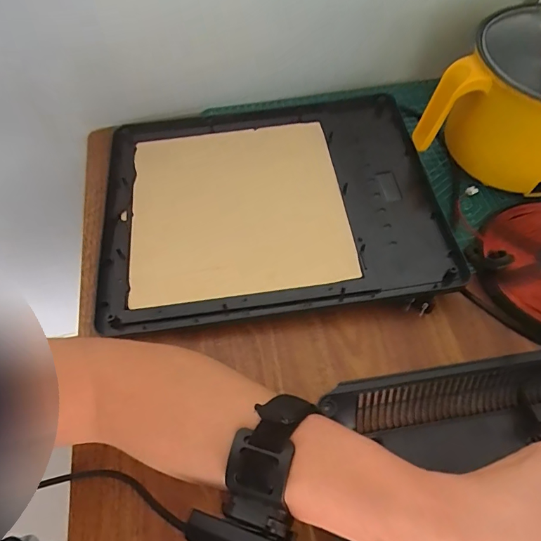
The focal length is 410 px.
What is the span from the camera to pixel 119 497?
31.7cm

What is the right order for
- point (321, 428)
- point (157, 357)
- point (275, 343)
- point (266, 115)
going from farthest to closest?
point (266, 115) → point (275, 343) → point (157, 357) → point (321, 428)

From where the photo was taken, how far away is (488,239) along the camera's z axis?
426 mm

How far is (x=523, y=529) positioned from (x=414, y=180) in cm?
35.6

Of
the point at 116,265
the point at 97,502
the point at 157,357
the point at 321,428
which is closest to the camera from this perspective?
the point at 321,428

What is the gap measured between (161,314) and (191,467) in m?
0.159

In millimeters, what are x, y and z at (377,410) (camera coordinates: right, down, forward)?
(85, 111, 327)

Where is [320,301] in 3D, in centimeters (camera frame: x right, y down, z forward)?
(4.6, 2.8, 38.5)

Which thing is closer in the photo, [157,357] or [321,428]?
[321,428]

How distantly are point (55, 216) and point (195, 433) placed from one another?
58.3 cm

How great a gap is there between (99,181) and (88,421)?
29.2cm

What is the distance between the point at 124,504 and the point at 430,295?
0.310 metres

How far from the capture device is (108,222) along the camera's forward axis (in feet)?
1.471

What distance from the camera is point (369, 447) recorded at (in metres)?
0.227

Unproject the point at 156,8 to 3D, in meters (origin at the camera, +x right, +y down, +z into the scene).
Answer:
(-0.090, -0.206, 0.325)

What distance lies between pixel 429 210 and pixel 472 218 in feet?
0.187

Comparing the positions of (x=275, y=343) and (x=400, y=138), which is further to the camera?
(x=400, y=138)

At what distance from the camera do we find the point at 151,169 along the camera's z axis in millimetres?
493

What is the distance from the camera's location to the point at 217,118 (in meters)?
0.522

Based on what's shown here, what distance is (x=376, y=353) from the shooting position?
375mm

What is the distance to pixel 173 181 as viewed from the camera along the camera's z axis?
48.9 centimetres

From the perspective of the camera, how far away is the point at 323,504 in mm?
222

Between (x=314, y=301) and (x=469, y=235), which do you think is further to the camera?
(x=469, y=235)
